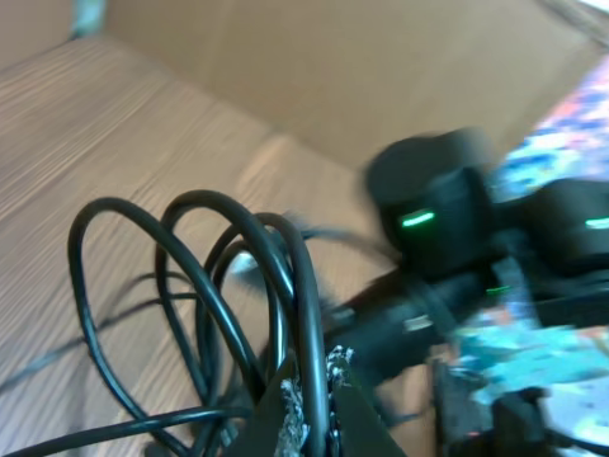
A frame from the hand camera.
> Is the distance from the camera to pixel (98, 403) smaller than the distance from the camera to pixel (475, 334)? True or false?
True.
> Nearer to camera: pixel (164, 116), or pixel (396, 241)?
Pixel (396, 241).
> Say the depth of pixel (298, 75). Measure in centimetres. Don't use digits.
Seventy-eight centimetres.
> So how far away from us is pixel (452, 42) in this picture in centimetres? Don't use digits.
Seventy centimetres.
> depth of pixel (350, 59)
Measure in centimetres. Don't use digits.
Seventy-five centimetres.
